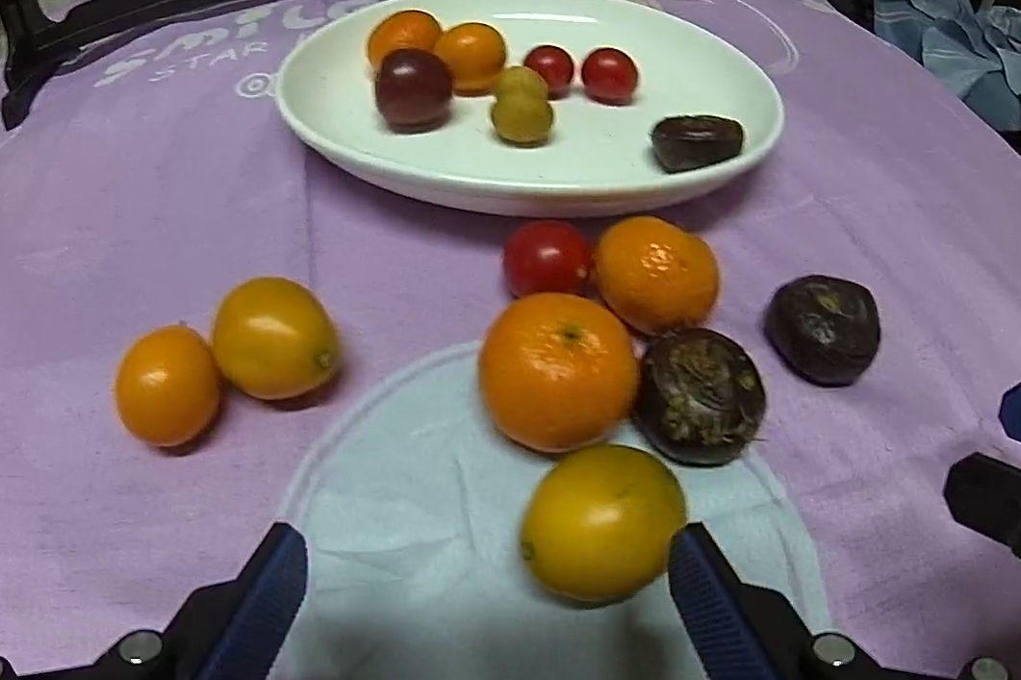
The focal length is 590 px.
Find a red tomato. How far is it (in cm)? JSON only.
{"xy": [544, 254], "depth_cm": 18.6}
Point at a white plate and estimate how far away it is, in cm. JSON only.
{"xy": [676, 25], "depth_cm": 31.1}
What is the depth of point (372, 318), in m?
0.20
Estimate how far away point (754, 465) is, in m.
0.17
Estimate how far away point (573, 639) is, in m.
0.14
